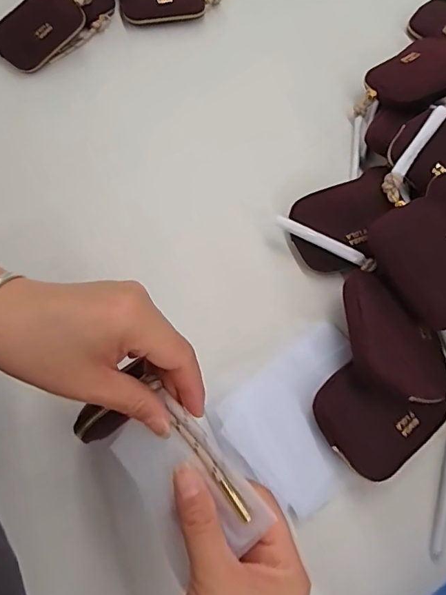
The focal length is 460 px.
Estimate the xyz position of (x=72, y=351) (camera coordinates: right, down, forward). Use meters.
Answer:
(-0.080, 0.026, 0.246)

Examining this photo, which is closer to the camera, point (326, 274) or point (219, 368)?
point (219, 368)

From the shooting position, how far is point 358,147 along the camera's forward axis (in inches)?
21.38

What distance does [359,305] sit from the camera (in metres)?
0.446

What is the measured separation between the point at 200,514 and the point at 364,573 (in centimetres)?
22.4

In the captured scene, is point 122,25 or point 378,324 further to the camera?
point 122,25

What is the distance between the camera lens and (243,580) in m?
0.273

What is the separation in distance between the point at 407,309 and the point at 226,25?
46.3 centimetres

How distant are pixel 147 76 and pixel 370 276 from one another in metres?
0.411

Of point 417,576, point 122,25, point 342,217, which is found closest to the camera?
point 417,576

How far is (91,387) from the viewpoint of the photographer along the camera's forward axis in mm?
262

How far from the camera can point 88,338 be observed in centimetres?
24.4

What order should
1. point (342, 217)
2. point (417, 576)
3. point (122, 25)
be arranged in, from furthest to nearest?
point (122, 25) → point (342, 217) → point (417, 576)

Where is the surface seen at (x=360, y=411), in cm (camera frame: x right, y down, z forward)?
(11.3, 8.9, 42.2)

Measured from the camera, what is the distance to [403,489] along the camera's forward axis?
43.9 cm

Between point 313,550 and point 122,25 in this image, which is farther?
point 122,25

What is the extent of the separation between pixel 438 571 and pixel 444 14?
0.652 metres

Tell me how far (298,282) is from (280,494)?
0.619ft

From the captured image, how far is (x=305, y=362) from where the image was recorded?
1.494 ft

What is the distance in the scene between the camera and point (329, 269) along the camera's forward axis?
0.487 m

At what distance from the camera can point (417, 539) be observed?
1.409 feet

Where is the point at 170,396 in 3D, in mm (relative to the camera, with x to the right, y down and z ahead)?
(-33, 56, 291)

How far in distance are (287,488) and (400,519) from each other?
0.098m
